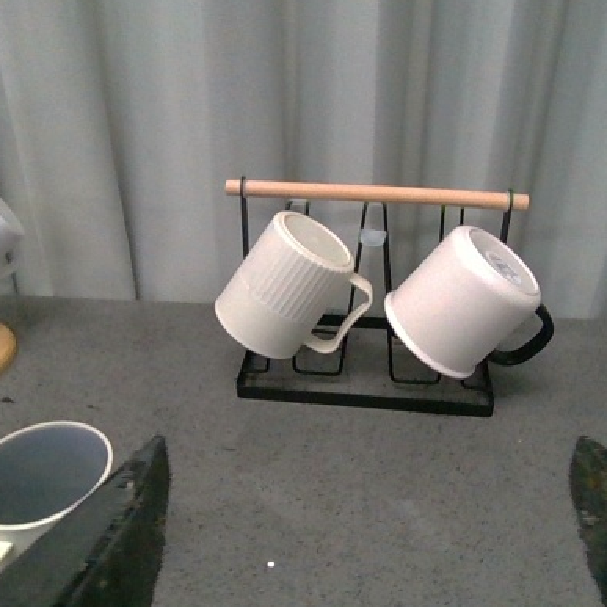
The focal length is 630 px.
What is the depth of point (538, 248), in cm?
68.1
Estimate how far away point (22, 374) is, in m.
0.594
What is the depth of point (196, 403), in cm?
55.6
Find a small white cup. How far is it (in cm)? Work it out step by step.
Pixel: (471, 292)
Opposite edges: (425, 361), (523, 264)
Apparent span = √((523 − 425)² + (361 − 264)²) = 138 px
Actual span ≈ 10.8 cm
Depth = focal length × actual span ÷ apparent span = 630 × 10.8 ÷ 138 = 49.3 cm
